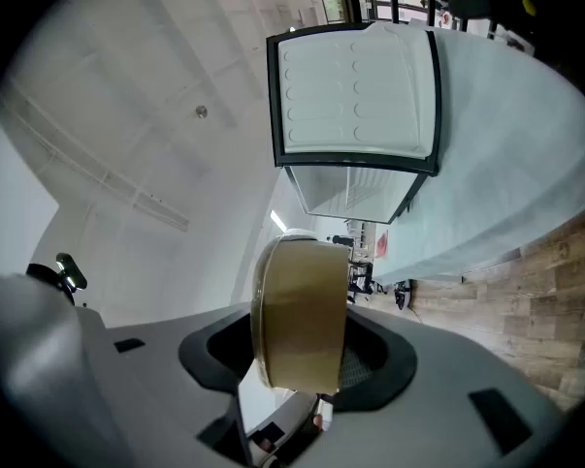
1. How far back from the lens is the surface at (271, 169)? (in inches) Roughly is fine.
83 in
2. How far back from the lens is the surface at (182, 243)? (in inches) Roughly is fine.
80 in
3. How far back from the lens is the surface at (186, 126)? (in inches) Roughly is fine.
66 in
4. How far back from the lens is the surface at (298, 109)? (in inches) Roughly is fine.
12 in
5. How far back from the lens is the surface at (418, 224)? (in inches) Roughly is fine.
16 in
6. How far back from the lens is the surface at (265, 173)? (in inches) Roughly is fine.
82 in
